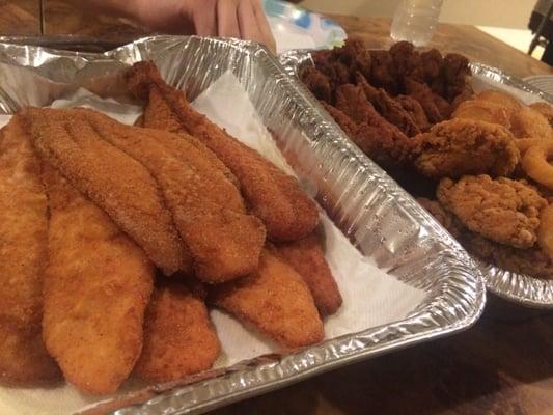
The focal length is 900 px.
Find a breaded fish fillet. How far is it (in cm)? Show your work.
Pixel: (92, 292)
Edge pixels: (51, 167), (107, 391)
Apparent size = √((107 - 51)² + (391 - 167)²) = 231 px
Real size ≈ 15.0 cm
Distance = focal length · real size / apparent size = 900 · 15.0 / 231 = 58.4 cm
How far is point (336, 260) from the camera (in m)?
0.723
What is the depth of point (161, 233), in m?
0.619
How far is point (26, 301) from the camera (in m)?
0.585
